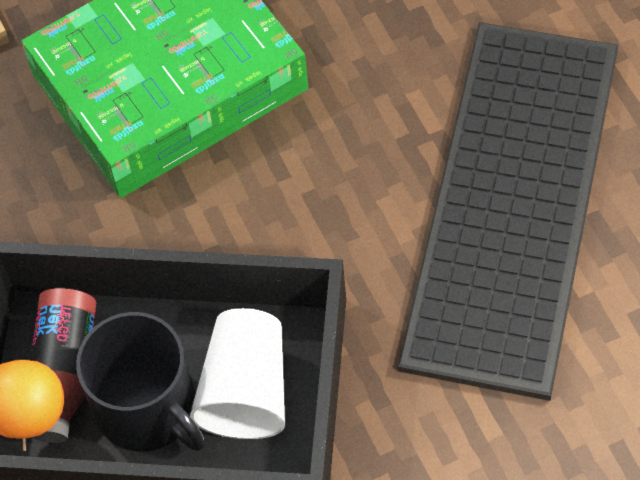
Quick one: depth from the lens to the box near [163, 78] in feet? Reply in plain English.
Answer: About 5.3 feet from the camera.
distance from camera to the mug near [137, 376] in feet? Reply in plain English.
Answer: The depth is 5.0 feet.
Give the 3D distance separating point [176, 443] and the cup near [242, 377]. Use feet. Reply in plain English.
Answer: Roughly 0.3 feet.
